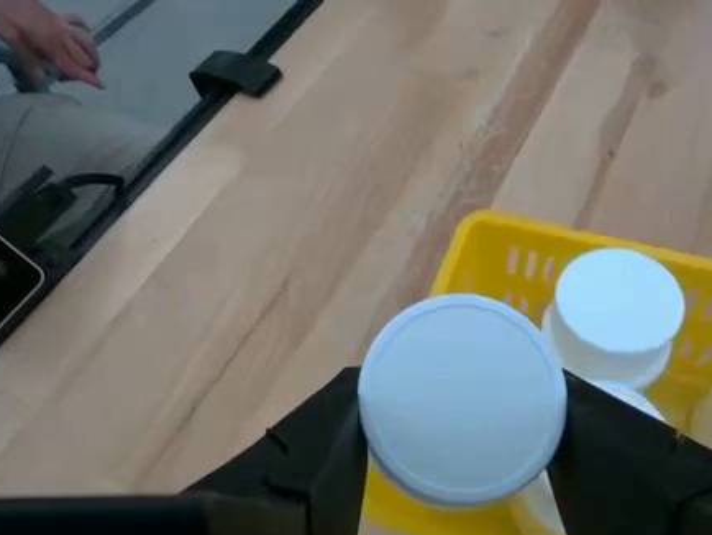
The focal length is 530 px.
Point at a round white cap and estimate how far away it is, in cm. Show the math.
Pixel: (460, 388)
Edges: (414, 305), (508, 493)
Size in the image = √((508 − 414)² + (493 − 305)²) = 210 px
Real size ≈ 3.7 cm
Distance from the camera = focal length × real size ÷ size in the image = 530 × 3.7 ÷ 210 = 9.3 cm
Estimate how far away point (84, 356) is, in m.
0.252
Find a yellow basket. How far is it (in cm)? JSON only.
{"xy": [507, 256], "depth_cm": 20.1}
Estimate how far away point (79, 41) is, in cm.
78.3
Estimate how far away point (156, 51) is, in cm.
176.2
